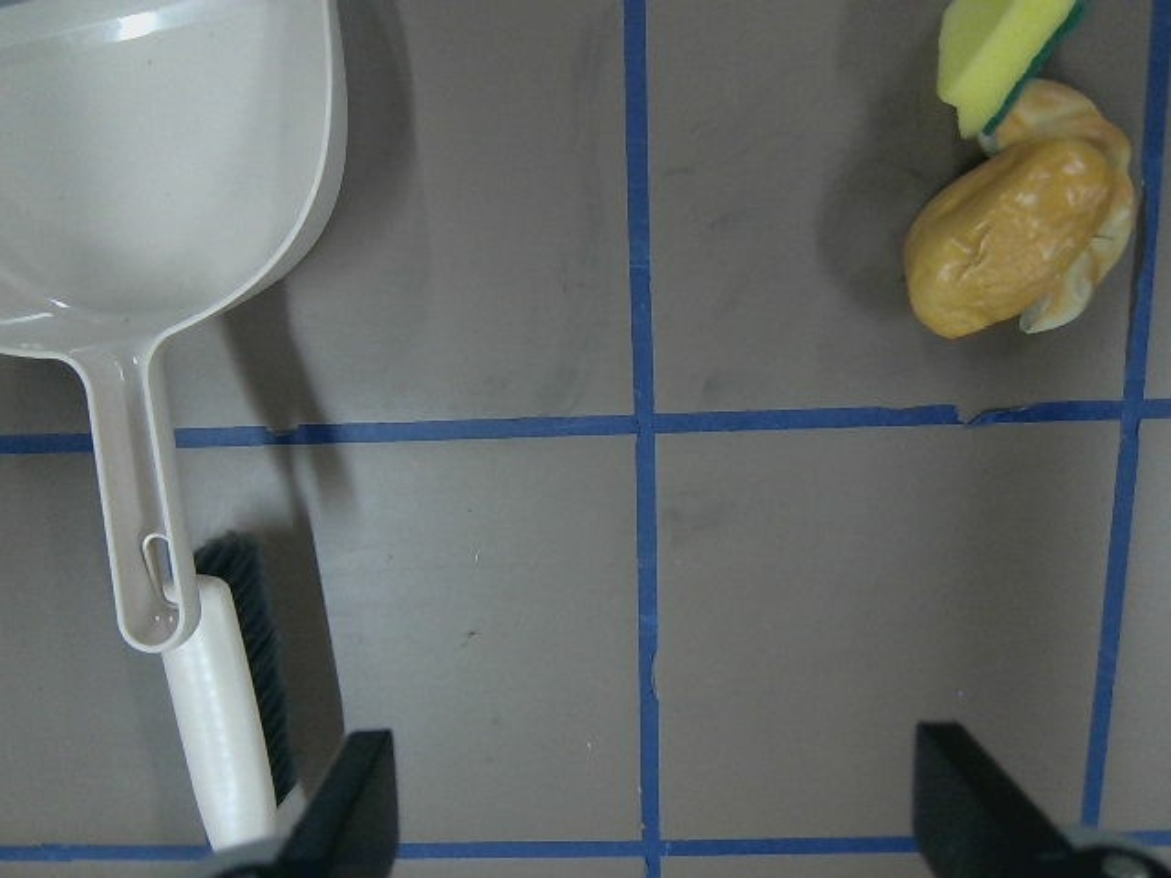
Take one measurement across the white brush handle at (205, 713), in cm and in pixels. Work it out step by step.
Real size ≈ 3.6 cm
Endpoints: (178, 720), (255, 702)
Size in the image = √((255 - 178)² + (720 - 702)²) = 79 px
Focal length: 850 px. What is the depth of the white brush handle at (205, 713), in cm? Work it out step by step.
Depth = focal length · real size / size in the image = 850 · 3.6 / 79 = 38.7 cm
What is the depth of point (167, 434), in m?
0.363
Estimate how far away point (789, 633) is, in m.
0.443
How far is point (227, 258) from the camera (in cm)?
41.1
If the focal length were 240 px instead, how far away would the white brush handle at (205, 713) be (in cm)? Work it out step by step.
Depth = focal length · real size / size in the image = 240 · 3.6 / 79 = 10.9 cm
